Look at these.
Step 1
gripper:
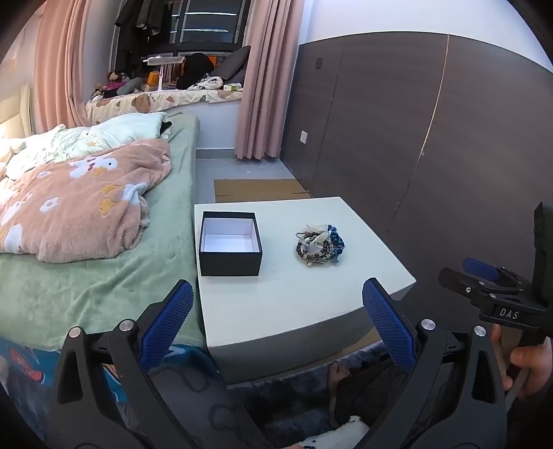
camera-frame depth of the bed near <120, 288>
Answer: 0.287 m.
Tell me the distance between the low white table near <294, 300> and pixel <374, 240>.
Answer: 0.290 m.
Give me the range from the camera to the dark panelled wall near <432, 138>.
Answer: 0.611 m.
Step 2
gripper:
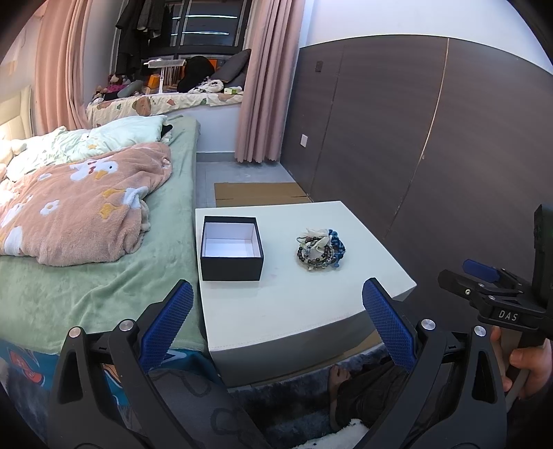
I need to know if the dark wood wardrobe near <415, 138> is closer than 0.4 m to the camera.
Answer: Nope.
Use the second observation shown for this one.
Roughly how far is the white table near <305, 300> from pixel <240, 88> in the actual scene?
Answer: 1.888 m.
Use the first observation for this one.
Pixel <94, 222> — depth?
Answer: 0.309 m.
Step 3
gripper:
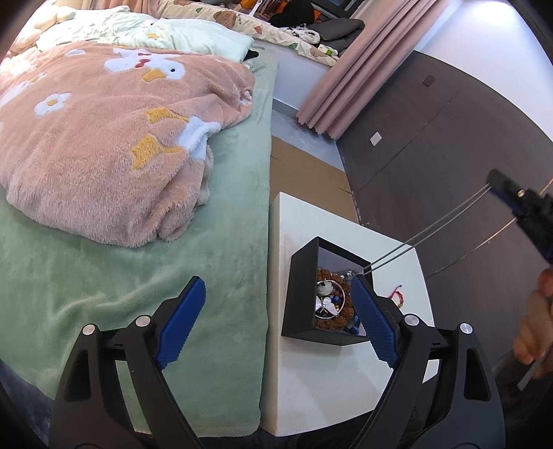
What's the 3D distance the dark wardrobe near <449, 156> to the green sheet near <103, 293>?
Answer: 1.270 m.
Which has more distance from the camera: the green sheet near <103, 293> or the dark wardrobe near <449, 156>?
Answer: The dark wardrobe.
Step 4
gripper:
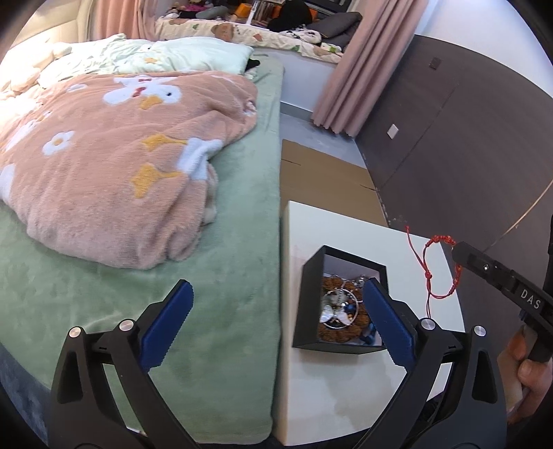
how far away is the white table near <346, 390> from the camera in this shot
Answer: 0.196 m.
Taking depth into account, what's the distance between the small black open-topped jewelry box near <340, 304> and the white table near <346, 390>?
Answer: 0.122 m.
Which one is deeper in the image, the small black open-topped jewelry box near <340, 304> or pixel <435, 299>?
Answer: Pixel <435, 299>.
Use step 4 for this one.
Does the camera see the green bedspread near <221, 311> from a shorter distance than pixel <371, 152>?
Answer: Yep.
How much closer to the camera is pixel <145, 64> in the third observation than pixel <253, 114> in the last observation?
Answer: 0.238 m.
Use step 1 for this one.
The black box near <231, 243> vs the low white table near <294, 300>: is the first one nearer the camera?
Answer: Nope.
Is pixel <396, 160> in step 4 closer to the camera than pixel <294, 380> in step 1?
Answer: Nope.
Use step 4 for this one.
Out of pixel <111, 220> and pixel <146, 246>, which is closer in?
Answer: Pixel <111, 220>.
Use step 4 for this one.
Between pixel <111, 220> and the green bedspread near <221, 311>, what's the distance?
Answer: 0.161 m.
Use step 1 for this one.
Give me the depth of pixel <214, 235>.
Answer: 0.440 m.
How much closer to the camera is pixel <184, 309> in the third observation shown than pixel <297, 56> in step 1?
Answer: 1.427 m.
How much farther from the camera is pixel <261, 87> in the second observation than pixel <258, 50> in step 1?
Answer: 0.229 m.
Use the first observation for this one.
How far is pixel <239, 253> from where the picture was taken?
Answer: 0.336 m.
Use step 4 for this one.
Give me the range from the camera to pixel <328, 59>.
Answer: 1.238 m.
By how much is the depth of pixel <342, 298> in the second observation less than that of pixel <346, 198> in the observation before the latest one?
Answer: 1.007 m.
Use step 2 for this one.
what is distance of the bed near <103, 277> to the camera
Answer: 0.301 m.
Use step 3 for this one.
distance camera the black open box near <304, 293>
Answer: 0.228 m.
